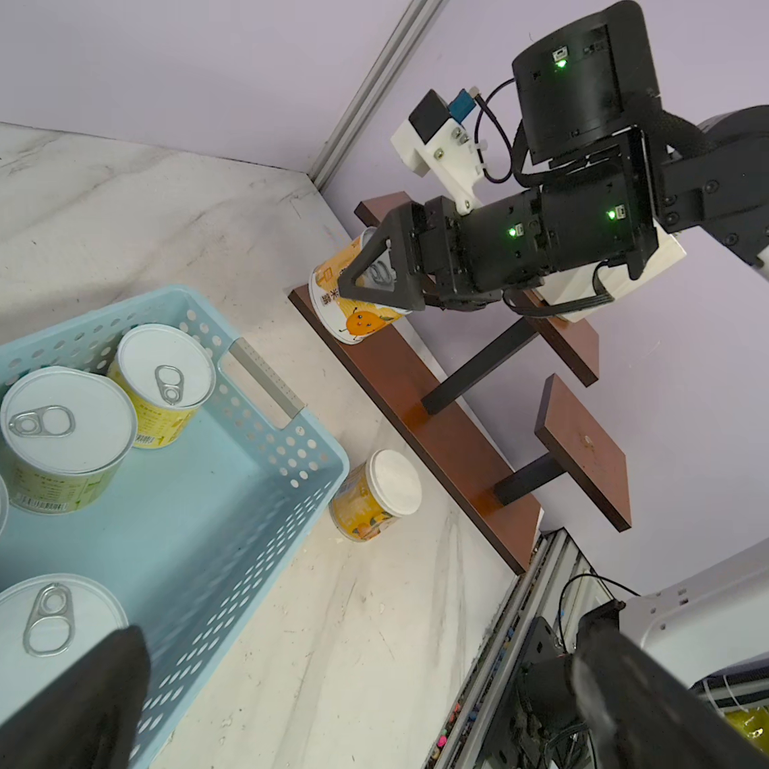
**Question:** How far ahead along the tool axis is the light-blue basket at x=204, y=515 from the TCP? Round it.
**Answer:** 9 inches.

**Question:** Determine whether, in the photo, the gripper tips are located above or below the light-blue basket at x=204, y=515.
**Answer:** Below.

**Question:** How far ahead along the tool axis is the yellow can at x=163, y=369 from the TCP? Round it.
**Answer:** 10 inches.

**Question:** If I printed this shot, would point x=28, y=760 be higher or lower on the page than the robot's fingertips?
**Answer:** Lower.

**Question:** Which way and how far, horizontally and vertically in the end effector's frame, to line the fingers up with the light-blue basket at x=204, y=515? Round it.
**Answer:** Left by 5 inches; down by 6 inches.

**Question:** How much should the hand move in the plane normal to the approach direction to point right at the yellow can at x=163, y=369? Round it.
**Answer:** Left by 6 inches; down by 2 inches.

